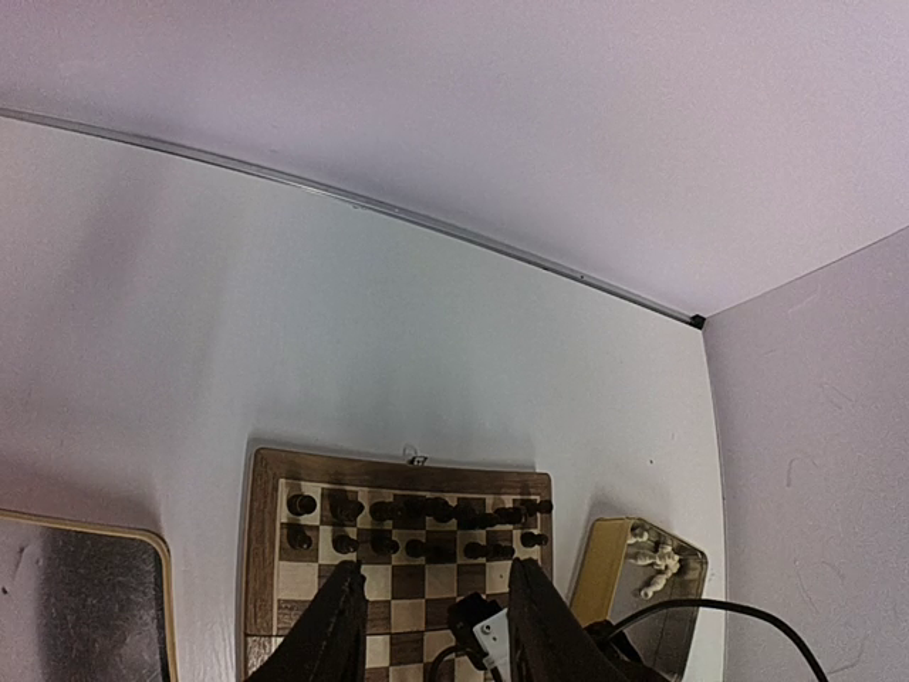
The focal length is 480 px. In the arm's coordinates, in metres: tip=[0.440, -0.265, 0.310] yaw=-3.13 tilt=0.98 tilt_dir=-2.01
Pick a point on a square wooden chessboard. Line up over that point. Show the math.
Square wooden chessboard: pixel (412, 593)
Where the gripper would land: (230, 533)
Offset right in the picture ~ 0.145 m
Offset up in the picture ~ -0.043 m
Picture right, in the arm's axes = (cos(yaw), sin(yaw)) = (cos(-3.13), sin(-3.13)) = (-1.000, -0.012)
Picture up, in the arm's axes = (-sin(yaw), cos(yaw)) = (0.012, -1.000)
Move = offset right * picture right + offset up * picture up = 0.145 * (-1.000, -0.012) + (-0.043) * (0.012, -1.000) = (-0.146, 0.041) m
New position = tip + move = (0.440, -0.265) + (-0.146, 0.041) = (0.294, -0.224) m
Length of the move = sqrt((-0.146)**2 + 0.041**2) = 0.152 m
Lined up to begin with (within 0.02 m)? 0.152 >= 0.02, so no
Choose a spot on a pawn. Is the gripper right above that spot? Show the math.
Pawn: pixel (531, 539)
Where the gripper would land: (230, 533)
Offset right in the picture ~ 0.263 m
Offset up in the picture ~ 0.001 m
Picture right, in the arm's axes = (cos(yaw), sin(yaw)) = (cos(-3.13), sin(-3.13)) = (-1.000, -0.012)
Picture up, in the arm's axes = (-sin(yaw), cos(yaw)) = (0.012, -1.000)
Move = offset right * picture right + offset up * picture up = 0.263 * (-1.000, -0.012) + 0.001 * (0.012, -1.000) = (-0.263, -0.004) m
New position = tip + move = (0.440, -0.265) + (-0.263, -0.004) = (0.177, -0.269) m
Length of the move = sqrt((-0.263)**2 + (-0.004)**2) = 0.263 m
Lined up (within 0.02 m)? 0.263 >= 0.02, so no
